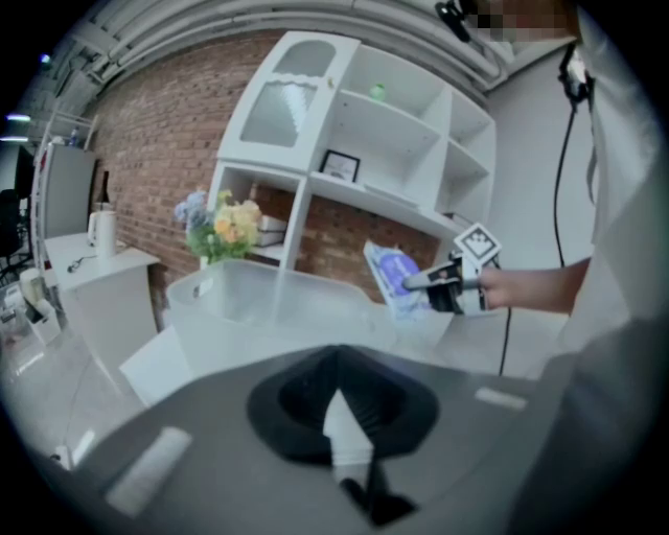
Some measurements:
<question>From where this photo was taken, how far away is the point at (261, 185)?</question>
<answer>Around 66.7 cm.</answer>
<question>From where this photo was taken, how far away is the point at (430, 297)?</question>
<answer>Around 30.0 cm.</answer>
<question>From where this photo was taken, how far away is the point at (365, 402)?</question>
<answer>Around 7.5 cm.</answer>
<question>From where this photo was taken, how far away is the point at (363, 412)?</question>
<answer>Around 7.6 cm.</answer>
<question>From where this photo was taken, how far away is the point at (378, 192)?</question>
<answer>Around 43.1 cm.</answer>
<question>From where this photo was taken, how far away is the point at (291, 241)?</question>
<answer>Around 46.1 cm.</answer>
